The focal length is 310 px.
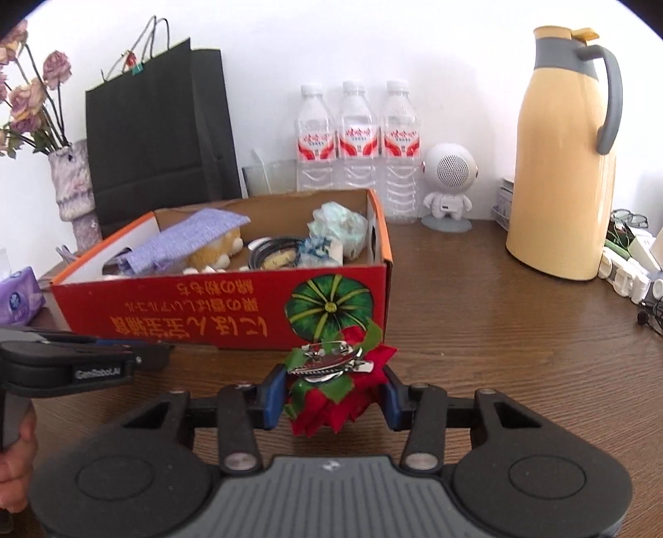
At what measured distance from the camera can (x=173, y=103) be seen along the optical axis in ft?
1.05

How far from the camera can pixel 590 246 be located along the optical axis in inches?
10.19

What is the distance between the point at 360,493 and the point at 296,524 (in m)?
0.01

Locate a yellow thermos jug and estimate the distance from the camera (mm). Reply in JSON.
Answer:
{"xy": [559, 165], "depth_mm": 241}

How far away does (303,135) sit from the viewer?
15.45 inches

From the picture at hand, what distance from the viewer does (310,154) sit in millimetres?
404

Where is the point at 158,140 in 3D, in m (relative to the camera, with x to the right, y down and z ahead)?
(-0.252, -0.228, 0.350)

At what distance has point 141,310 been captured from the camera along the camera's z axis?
0.21 meters

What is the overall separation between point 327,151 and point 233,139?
170 mm

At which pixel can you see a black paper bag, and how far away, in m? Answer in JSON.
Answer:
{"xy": [157, 137], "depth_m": 0.347}

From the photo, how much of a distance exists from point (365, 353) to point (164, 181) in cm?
41.4

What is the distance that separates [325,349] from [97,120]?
53.8 centimetres

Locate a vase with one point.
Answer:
[74, 186]

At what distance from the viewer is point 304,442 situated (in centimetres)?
15.8

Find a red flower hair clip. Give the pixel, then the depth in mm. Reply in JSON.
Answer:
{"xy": [331, 385], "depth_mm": 116}

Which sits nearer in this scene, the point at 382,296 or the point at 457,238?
the point at 382,296

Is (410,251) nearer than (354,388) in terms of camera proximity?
No

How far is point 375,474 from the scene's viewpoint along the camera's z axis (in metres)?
0.05

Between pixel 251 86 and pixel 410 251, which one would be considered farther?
pixel 251 86

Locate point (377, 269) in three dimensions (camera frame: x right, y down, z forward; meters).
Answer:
(0.027, -0.017, 0.183)

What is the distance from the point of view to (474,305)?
0.849ft
